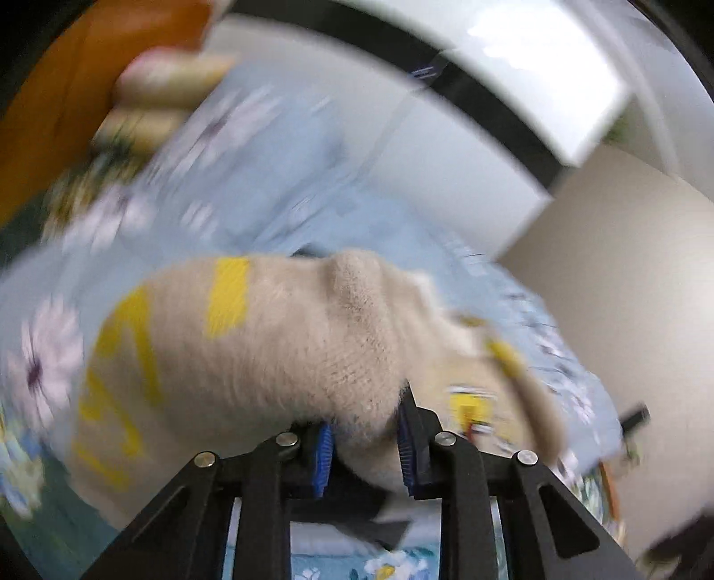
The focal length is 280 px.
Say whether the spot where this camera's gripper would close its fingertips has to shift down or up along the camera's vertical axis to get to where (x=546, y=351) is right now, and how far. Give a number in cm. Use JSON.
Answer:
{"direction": "down", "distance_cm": 10.9}

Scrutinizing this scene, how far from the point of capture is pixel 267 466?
0.062 m

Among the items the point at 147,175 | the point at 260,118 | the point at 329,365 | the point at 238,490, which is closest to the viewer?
the point at 238,490

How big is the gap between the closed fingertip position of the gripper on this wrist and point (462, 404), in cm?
8.7

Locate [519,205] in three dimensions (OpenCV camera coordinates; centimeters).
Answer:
(92.5, -63.4, 132.6)

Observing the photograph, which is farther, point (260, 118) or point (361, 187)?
point (361, 187)

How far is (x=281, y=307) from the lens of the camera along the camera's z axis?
11.0 centimetres

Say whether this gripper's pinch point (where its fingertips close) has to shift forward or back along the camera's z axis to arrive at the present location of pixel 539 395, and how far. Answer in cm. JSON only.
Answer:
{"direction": "forward", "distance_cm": 6.1}

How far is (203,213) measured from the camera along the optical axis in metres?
0.348

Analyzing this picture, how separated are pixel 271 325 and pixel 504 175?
60.92 inches

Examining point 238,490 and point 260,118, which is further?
point 260,118

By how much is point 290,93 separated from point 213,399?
2.170 ft

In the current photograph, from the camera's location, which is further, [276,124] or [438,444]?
[276,124]

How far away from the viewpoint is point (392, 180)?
119.2 centimetres

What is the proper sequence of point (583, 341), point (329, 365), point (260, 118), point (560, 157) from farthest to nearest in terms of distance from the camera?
point (583, 341) > point (560, 157) > point (260, 118) > point (329, 365)

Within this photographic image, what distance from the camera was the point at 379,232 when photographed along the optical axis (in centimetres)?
76.4

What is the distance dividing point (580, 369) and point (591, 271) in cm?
141.8

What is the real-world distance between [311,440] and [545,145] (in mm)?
1727

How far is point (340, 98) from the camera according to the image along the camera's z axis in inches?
35.09

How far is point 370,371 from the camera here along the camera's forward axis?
9.6cm

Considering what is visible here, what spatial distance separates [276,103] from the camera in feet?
1.401

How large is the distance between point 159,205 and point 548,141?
1719 millimetres

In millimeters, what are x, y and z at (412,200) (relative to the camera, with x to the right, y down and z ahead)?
(255, -565, 1274)

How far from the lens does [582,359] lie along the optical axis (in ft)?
5.080

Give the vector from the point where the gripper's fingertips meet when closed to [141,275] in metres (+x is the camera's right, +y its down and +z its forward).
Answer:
(-0.272, -0.082, 0.127)

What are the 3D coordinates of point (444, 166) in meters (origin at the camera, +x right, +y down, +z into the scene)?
(0.402, -0.717, 1.156)
